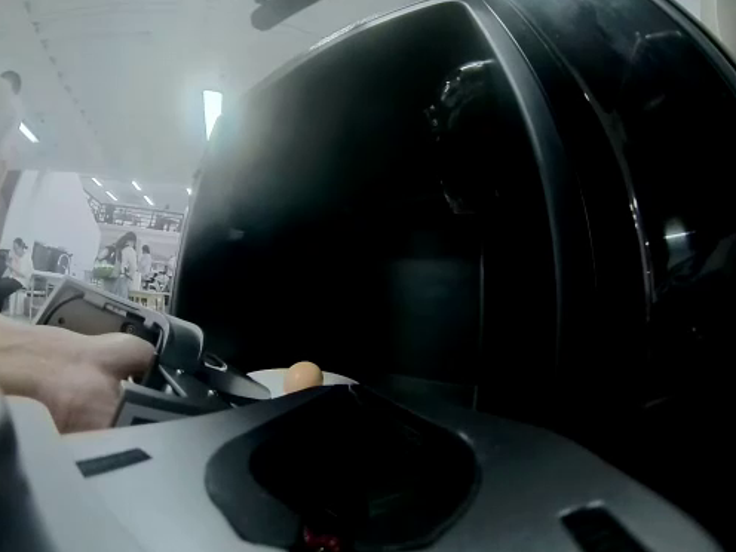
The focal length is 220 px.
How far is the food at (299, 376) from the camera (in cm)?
23.2
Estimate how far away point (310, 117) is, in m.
0.224
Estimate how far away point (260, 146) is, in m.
0.264
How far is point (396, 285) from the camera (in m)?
0.398
